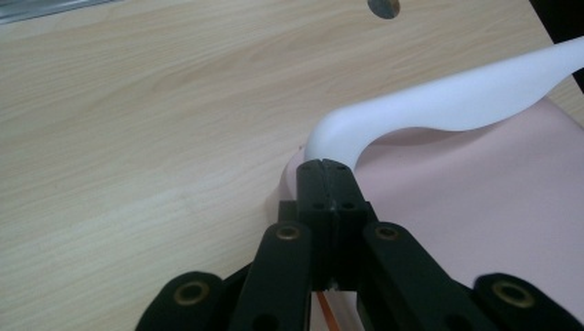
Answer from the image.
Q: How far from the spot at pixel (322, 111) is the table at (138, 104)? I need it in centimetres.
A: 20.4
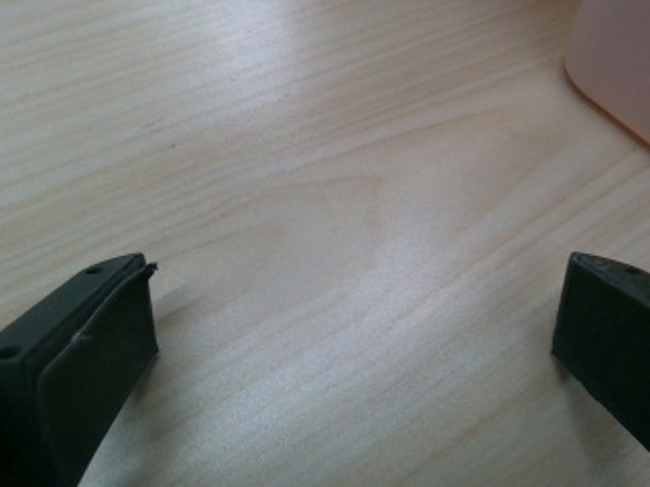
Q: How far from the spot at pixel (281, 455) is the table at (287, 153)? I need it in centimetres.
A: 7.7
